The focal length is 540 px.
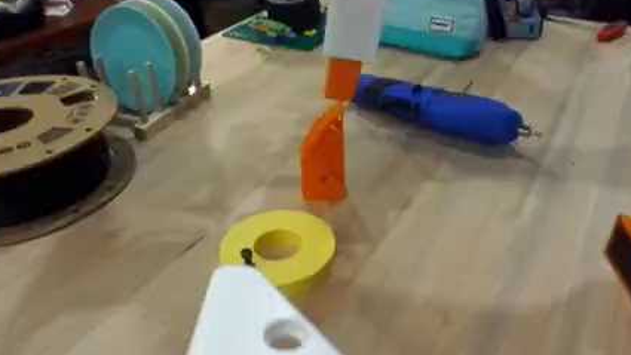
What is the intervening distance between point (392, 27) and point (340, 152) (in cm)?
38.8

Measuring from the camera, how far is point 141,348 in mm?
365

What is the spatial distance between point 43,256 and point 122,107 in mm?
244

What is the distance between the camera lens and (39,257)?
0.451m

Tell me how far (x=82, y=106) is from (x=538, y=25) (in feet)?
2.082

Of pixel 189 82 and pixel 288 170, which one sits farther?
pixel 189 82

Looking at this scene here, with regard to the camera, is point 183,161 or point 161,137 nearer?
point 183,161

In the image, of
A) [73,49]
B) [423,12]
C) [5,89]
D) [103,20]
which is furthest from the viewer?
[73,49]

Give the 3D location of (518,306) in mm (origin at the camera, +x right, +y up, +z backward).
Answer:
(145, -92, -371)

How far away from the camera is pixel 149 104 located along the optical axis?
0.627m

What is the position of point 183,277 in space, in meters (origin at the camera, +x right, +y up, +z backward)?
(-0.100, -0.076, -0.419)

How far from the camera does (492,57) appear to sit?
0.760 metres

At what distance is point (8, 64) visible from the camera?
1.207m

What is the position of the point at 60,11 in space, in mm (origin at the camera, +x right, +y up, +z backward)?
(-612, 399, -1377)

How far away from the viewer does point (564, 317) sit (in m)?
0.360

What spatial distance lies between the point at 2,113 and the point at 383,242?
1.233 feet

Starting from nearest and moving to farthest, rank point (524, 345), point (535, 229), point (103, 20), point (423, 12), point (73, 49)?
1. point (524, 345)
2. point (535, 229)
3. point (103, 20)
4. point (423, 12)
5. point (73, 49)

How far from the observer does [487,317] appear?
1.198 ft

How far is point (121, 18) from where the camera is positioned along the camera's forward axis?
2.004 feet

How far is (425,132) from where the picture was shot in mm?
585

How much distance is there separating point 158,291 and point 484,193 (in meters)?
0.292

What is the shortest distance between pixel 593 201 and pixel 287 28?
1.695 feet

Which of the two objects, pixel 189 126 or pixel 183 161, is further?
pixel 189 126
